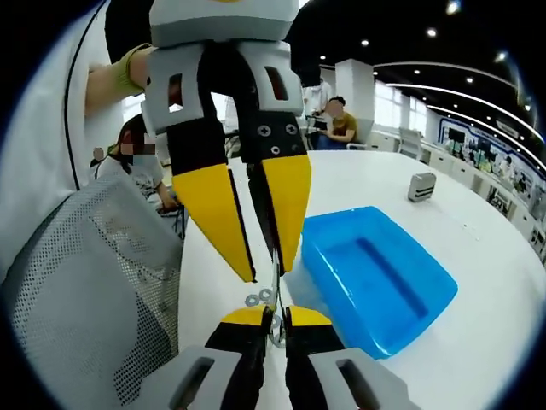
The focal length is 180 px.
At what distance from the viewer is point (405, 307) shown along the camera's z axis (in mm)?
143

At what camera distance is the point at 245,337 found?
64 mm

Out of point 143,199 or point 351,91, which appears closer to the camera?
point 143,199

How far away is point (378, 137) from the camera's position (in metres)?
2.556

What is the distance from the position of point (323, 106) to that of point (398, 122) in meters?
3.779

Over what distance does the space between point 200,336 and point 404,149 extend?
9.975ft

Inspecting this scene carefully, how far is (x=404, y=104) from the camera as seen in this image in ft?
12.028

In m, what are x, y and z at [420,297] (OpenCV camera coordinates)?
(0.159, 0.087, 0.136)

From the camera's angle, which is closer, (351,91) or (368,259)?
(368,259)

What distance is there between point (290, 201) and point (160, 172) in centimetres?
111.2

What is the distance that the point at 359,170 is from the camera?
53.3 centimetres

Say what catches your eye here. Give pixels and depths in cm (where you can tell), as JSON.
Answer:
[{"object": "blue container", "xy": [375, 277], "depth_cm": 18.5}, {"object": "tweezers", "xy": [275, 272]}]

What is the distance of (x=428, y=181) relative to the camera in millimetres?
329

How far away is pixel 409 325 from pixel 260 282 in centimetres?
17.7

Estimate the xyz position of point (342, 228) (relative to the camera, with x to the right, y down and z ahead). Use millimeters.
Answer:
(87, 14, 221)

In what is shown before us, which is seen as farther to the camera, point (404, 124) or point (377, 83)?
point (404, 124)

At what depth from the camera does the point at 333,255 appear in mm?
221

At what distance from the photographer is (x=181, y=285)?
18.5 centimetres
